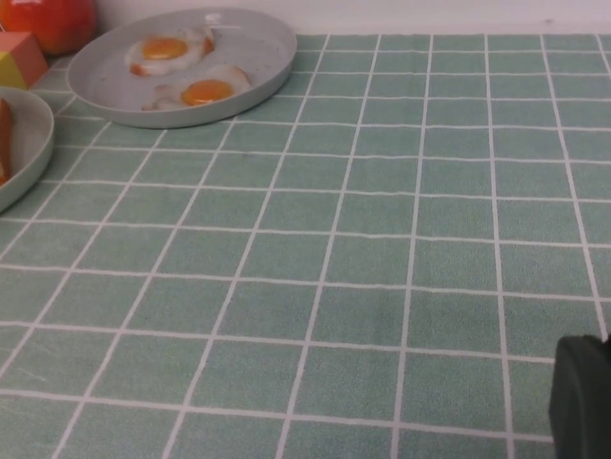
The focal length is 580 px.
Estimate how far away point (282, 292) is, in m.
0.31
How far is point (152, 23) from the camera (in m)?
0.54
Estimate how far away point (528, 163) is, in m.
0.39
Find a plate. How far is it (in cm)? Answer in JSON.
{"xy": [256, 40], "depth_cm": 52.8}
